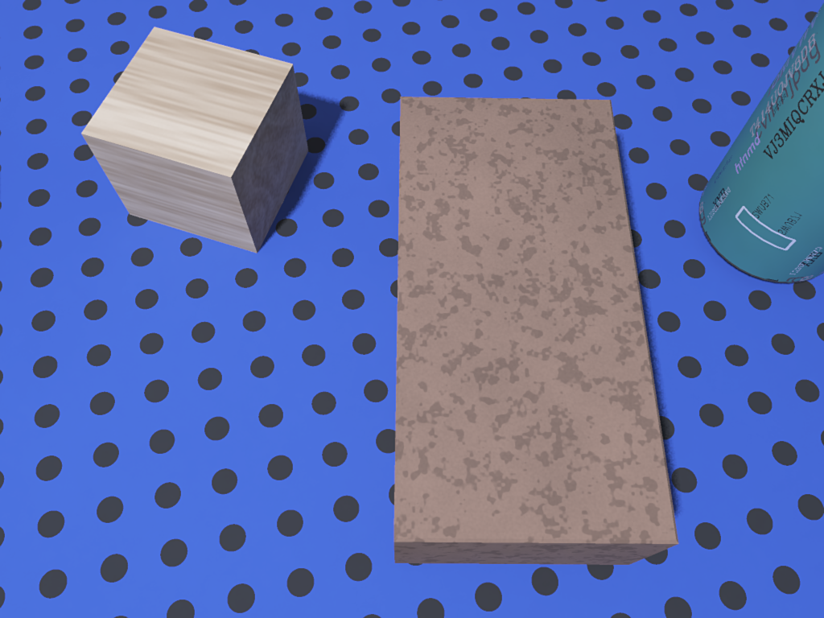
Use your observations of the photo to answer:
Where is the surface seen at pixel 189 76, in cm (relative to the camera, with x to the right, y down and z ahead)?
(-7.4, -7.7, 24.0)

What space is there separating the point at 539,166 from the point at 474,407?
0.273ft

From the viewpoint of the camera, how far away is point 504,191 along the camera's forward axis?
0.223 m

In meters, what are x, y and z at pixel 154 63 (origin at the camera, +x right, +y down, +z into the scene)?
(-0.087, -0.083, 0.242)

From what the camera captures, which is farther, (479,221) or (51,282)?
(51,282)

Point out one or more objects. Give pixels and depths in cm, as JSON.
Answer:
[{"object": "box", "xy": [521, 342], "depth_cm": 20.1}]

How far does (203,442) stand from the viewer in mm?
232

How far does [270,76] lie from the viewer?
9.48 inches

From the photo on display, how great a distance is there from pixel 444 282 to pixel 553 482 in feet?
0.208

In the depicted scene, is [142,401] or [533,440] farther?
[142,401]

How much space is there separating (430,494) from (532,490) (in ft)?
0.085

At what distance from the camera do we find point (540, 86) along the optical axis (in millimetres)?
301

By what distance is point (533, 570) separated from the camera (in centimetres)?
21.7

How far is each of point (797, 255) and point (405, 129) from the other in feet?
0.450

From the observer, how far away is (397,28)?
1.033ft

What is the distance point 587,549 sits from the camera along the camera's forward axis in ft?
0.615

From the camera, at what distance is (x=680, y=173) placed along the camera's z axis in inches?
11.13

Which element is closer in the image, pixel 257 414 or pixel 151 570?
pixel 151 570
